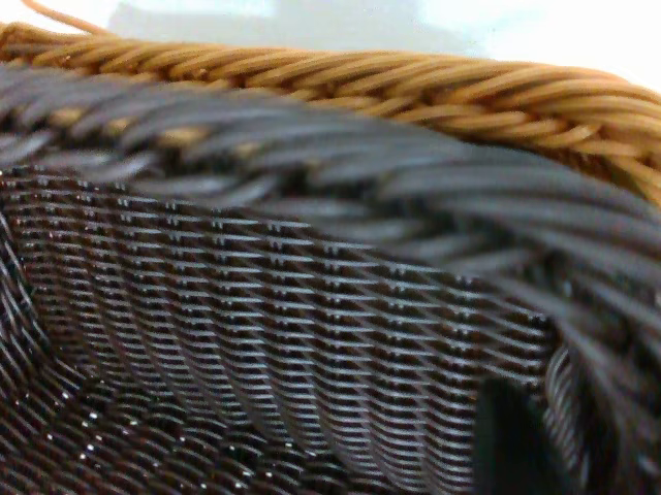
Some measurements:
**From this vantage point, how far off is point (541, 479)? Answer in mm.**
90

